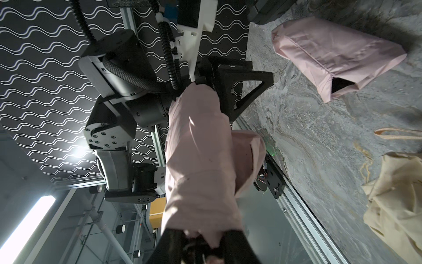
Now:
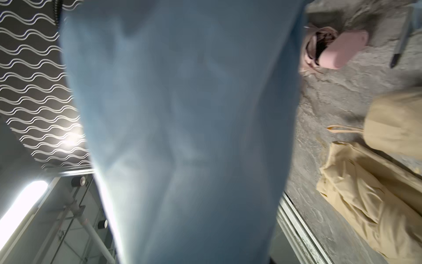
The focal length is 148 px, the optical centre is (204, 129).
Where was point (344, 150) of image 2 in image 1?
[406, 165]
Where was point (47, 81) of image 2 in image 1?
[47, 94]
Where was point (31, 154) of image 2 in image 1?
[40, 168]
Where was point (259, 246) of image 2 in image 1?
moved
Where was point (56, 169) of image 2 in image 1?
[64, 182]
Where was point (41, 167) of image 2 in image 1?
[50, 181]
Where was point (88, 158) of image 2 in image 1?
[94, 170]
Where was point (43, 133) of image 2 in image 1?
[49, 147]
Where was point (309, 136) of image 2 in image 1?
[343, 143]
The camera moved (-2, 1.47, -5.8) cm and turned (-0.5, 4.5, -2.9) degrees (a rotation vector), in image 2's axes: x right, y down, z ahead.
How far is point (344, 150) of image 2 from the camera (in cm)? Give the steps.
Match in image 1: (406, 165)
Lens distortion: small
Corrected for the turn = (406, 165) rotated by (0.5, -4.5, 2.9) degrees = (374, 169)
Disparity in x = 374 - 344 = 30 px
Pixels from centre = 374 - 204 = 170 px
Depth = (focal length × move right - pixels from centre × move ahead) / disparity = (148 × (-2) - 170 × (-5.8)) / 30 = (-296 - (-986)) / 30 = 690 / 30 = 23.0 cm
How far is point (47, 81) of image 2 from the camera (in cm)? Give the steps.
Match in image 1: (47, 94)
Lens distortion: small
Corrected for the turn = (47, 94) rotated by (0.5, -4.5, 2.9) degrees = (22, 80)
Disparity in x = 22 - 47 = -25 px
Pixels from centre = 22 - 204 = -182 px
Depth = (focal length × move right - pixels from centre × move ahead) / disparity = (148 × (-2) - (-182) × (-5.8)) / (-25) = (-296 - 1055.6) / (-25) = -1351.6 / (-25) = 54.1 cm
